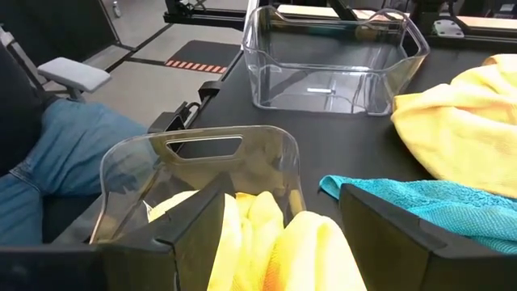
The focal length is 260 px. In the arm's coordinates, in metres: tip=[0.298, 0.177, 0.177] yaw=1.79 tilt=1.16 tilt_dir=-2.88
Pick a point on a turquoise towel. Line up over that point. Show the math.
Turquoise towel: at (477, 213)
Where the gripper would land: (289, 270)
Offset right in the image ≈ 0.135 m
Offset up in the image ≈ 0.032 m
Image right, in the arm's axes = (cos(yaw), sin(yaw)) = (cos(1.79), sin(1.79)) = (-0.217, 0.976)
Image up, in the arm's axes = (-sin(yaw), cos(yaw)) = (-0.976, -0.217)
Move = offset right × image right + offset up × image up = 0.135 × (-0.217, 0.976) + 0.032 × (-0.976, -0.217) = (-0.061, 0.125) m
New position = tip + move = (0.298, 0.177) + (-0.061, 0.125) = (0.237, 0.302) m
Length of the move = √((-0.061)² + 0.125²) = 0.139 m
Lined up to begin with (within 0.02 m)? 0.139 ≥ 0.02, so no
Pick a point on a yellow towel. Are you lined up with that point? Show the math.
Yellow towel: at (455, 120)
Where the gripper would land: (289, 270)
Offset right in the image ≈ 0.207 m
Offset up in the image ≈ 0.174 m
Image right, in the arm's axes = (cos(yaw), sin(yaw)) = (cos(1.79), sin(1.79)) = (-0.217, 0.976)
Image up, in the arm's axes = (-sin(yaw), cos(yaw)) = (-0.976, -0.217)
Move = offset right × image right + offset up × image up = 0.207 × (-0.217, 0.976) + 0.174 × (-0.976, -0.217) = (-0.215, 0.164) m
New position = tip + move = (0.298, 0.177) + (-0.215, 0.164) = (0.083, 0.341) m
Length of the move = √((-0.215)² + 0.164²) = 0.270 m
Lined up (within 0.02 m)? 0.270 ≥ 0.02, so no
